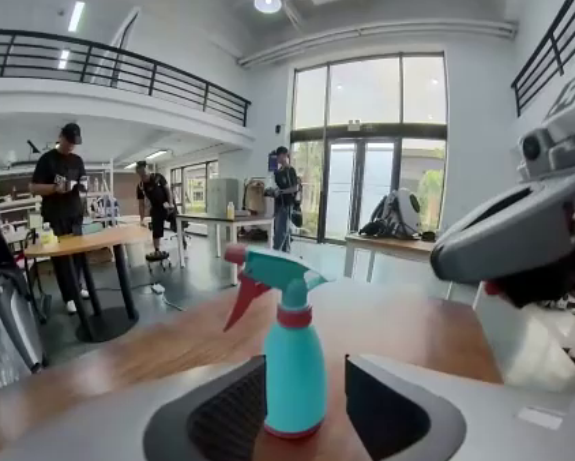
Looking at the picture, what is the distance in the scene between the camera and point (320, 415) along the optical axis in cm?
15.8

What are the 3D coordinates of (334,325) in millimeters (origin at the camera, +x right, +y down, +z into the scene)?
(91, 186, 371)

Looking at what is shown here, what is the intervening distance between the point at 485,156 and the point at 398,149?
1667 mm

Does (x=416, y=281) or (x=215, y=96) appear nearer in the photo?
(x=416, y=281)

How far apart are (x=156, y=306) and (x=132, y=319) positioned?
289 mm

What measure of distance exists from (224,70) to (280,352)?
5938mm

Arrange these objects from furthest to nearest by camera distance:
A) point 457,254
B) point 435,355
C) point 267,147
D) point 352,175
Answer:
point 267,147 → point 352,175 → point 435,355 → point 457,254

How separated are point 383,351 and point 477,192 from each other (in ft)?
13.717

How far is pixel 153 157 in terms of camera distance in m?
5.478

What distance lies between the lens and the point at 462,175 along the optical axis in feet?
9.691

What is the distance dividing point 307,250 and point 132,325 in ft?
10.623

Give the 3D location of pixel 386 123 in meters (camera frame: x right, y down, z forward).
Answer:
(1.967, -2.250, 3.773)

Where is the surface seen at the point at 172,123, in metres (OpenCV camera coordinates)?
(-2.135, -2.009, 3.452)

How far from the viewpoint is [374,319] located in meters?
0.388

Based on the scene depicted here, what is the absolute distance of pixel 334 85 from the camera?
4231mm

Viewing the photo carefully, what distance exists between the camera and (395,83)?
355.7 centimetres

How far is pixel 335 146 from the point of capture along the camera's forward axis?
4.423 meters

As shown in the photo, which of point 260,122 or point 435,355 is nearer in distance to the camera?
point 435,355

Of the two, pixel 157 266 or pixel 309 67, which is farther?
pixel 309 67

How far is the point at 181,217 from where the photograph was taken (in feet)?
8.685

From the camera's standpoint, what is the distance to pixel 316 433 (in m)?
0.157

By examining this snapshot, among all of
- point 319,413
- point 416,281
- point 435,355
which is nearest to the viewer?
point 319,413

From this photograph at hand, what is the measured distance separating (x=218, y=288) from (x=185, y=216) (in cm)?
106.0
